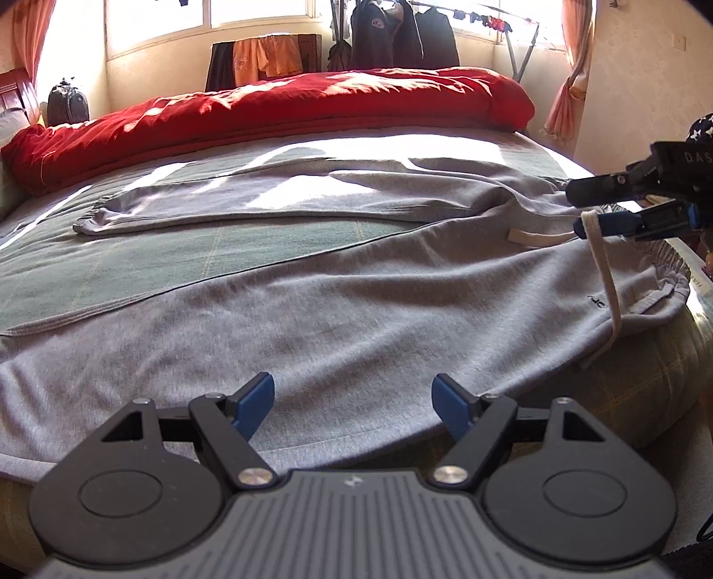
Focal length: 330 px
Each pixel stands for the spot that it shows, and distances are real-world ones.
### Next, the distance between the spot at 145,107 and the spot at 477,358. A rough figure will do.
118 cm

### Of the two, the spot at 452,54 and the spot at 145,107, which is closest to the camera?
the spot at 145,107

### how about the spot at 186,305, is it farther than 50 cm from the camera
no

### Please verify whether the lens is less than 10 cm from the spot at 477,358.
no

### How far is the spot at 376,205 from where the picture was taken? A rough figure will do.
39 cm

